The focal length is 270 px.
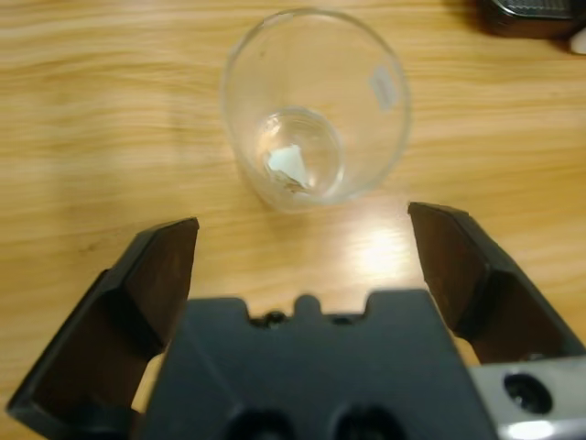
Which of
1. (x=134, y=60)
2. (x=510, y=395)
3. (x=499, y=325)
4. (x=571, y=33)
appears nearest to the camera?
(x=510, y=395)

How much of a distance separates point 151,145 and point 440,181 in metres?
0.198

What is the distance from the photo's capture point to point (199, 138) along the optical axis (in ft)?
0.569

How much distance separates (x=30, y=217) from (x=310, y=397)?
8.12 inches

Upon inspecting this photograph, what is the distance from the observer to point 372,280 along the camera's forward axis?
193 millimetres

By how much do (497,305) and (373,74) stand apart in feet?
0.332

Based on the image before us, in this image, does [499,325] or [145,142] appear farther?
[145,142]

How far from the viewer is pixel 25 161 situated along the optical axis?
0.522ft

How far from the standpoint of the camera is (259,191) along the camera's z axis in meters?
0.179

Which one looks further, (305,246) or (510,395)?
(305,246)

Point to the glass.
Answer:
(316, 110)

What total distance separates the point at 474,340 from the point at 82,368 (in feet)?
0.346

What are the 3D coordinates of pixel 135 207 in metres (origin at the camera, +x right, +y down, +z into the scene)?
(-0.102, -0.019, 0.169)

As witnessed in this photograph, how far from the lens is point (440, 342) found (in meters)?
0.048

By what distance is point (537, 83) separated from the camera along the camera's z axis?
8.17 inches

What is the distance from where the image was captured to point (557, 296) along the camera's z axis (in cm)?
21.4

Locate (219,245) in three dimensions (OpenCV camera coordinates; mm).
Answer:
(-52, 5, 177)

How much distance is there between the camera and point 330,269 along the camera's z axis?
0.188 meters
